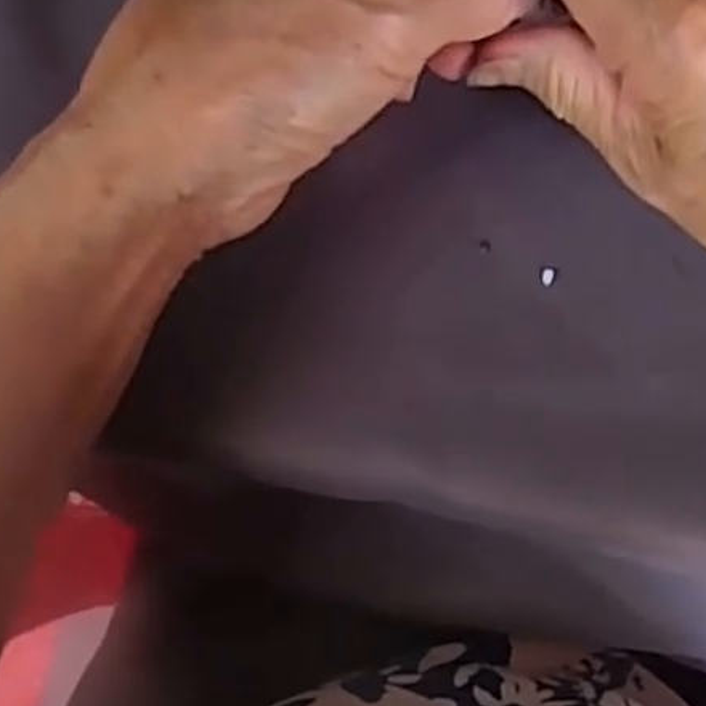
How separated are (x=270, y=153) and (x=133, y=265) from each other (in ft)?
0.125

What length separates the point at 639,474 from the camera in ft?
0.893

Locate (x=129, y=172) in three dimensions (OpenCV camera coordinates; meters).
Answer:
(-0.044, -0.035, 0.213)

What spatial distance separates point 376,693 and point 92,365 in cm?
14.5

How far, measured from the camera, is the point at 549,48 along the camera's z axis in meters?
0.255

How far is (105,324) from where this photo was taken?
9.08 inches

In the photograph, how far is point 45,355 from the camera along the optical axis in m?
0.223

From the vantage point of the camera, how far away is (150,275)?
0.765ft

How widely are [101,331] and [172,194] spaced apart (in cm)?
3.5

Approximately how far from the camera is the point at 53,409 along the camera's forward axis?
0.230 metres

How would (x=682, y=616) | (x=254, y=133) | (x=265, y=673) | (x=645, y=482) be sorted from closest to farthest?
(x=254, y=133) → (x=645, y=482) → (x=682, y=616) → (x=265, y=673)

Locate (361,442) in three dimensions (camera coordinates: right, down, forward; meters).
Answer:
(0.003, 0.025, 0.273)

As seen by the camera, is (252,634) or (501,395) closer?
(501,395)

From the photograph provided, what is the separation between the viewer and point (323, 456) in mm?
273

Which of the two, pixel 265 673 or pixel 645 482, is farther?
pixel 265 673

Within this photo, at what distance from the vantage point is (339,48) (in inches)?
8.54

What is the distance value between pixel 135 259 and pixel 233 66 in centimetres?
4.6

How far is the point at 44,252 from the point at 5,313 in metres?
0.015

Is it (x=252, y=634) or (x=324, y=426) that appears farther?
(x=252, y=634)

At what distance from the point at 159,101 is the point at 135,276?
38 millimetres

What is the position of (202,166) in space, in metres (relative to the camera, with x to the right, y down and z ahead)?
(-0.030, -0.038, 0.217)

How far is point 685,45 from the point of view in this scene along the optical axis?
22.1 centimetres

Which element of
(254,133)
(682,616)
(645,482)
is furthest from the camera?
(682,616)
